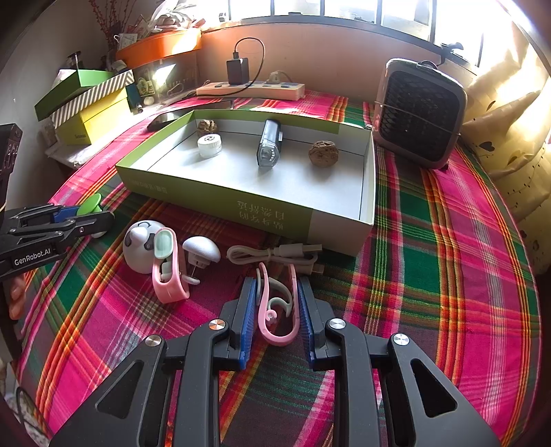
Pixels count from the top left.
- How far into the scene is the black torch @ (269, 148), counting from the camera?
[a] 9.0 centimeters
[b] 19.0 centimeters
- [b] 19.0 centimeters
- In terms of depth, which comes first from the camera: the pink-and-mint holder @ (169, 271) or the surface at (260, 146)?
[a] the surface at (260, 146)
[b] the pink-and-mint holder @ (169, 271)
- [b] the pink-and-mint holder @ (169, 271)
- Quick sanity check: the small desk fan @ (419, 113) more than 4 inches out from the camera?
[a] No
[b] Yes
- [b] Yes
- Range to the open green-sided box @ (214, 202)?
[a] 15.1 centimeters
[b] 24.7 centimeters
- [a] 15.1 centimeters
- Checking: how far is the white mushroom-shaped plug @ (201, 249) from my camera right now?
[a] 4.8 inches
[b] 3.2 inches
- [a] 4.8 inches
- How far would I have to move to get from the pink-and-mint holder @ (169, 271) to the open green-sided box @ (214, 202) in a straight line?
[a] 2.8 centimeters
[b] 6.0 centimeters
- [b] 6.0 centimeters
